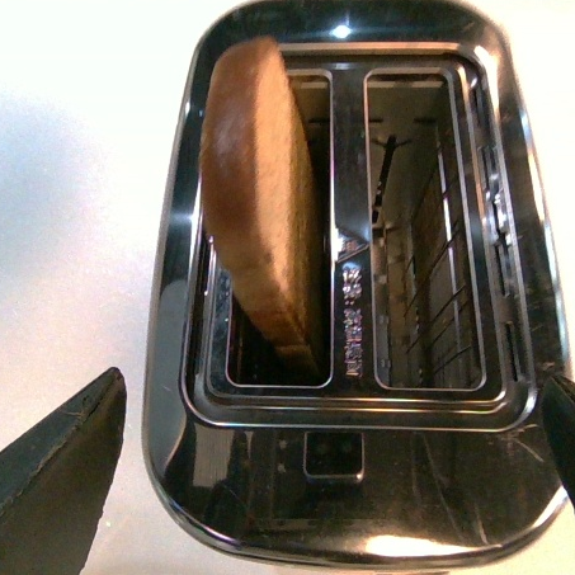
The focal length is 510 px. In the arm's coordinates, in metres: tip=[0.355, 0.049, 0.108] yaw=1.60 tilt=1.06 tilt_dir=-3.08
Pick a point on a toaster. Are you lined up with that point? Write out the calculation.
Toaster: pixel (401, 460)
Where the gripper would land if lowered straight down: (323, 461)
Offset right in the picture ≈ 0.026 m
Offset up in the picture ≈ 0.001 m
Picture right, in the arm's axes = (cos(yaw), sin(yaw)) = (cos(1.60), sin(1.60)) = (-0.029, 1.000)
Picture up, in the arm's axes = (-sin(yaw), cos(yaw)) = (-1.000, -0.029)
Move = offset right * picture right + offset up * picture up = 0.026 * (-0.029, 1.000) + 0.001 * (-1.000, -0.029) = (-0.002, 0.026) m
Goal = tip + move = (0.355, 0.049) + (-0.002, 0.026) = (0.353, 0.075) m
Length of the move = sqrt((-0.002)^2 + 0.026^2) = 0.026 m
Lined up (within 0.02 m)? 0.026 >= 0.02, so no
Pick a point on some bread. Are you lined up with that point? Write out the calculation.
Bread: pixel (258, 197)
Where the gripper would land if lowered straight down: (323, 461)
Offset right in the picture ≈ -0.020 m
Offset up in the picture ≈ 0.073 m
Picture right, in the arm's axes = (cos(yaw), sin(yaw)) = (cos(1.60), sin(1.60)) = (-0.029, 1.000)
Picture up, in the arm's axes = (-sin(yaw), cos(yaw)) = (-1.000, -0.029)
Move = offset right * picture right + offset up * picture up = -0.020 * (-0.029, 1.000) + 0.073 * (-1.000, -0.029) = (-0.072, -0.022) m
Goal = tip + move = (0.355, 0.049) + (-0.072, -0.022) = (0.283, 0.027) m
Length of the move = sqrt((-0.072)^2 + (-0.022)^2) = 0.075 m
Lined up (within 0.02 m)? 0.075 >= 0.02, so no
